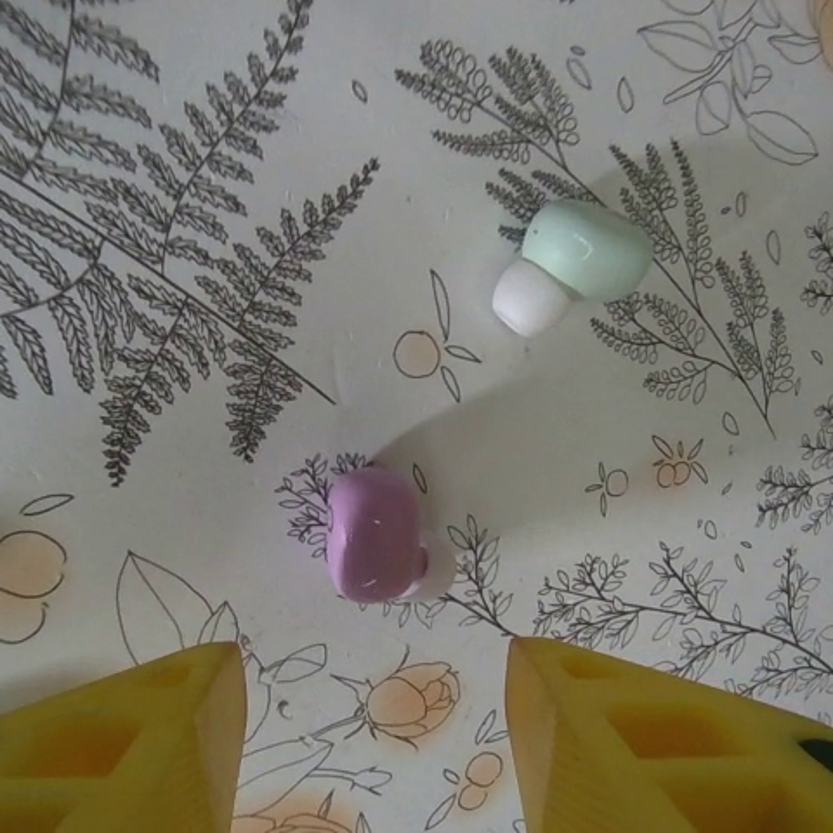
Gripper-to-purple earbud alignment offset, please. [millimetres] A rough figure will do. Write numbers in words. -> one millimetre to the right, seven millimetres up
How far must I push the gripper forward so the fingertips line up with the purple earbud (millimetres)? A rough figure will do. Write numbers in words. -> seventeen millimetres
